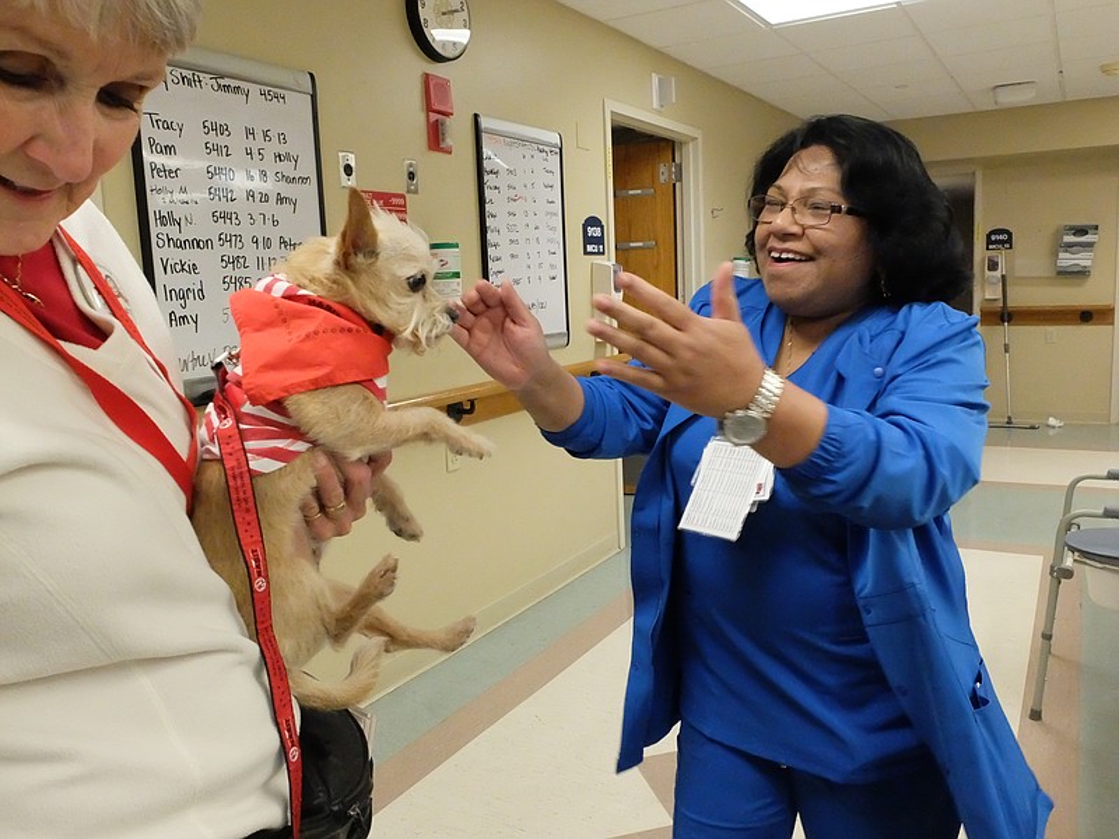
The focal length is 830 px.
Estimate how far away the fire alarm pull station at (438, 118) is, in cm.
326.6
